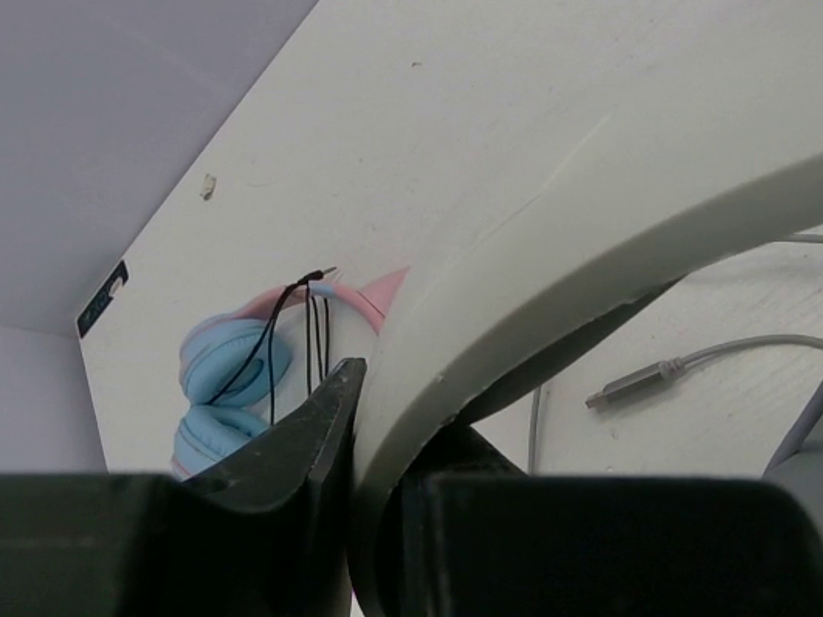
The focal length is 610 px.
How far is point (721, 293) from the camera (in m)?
0.323
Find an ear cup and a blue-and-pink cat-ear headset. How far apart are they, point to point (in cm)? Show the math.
Ear cup: pixel (211, 433), depth ≈ 43.4 cm
Blue-and-pink cat-ear headset: pixel (231, 355), depth ≈ 45.5 cm
Gap in the image plane ≈ 5.5 cm
Depth gap = 45.5 − 43.4 = 2.1 cm
Total distance = √(gap in the image plane² + depth gap²) = √(5.5² + 2.1²) = 5.9 cm
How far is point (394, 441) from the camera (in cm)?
8.2
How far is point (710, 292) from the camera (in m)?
0.326
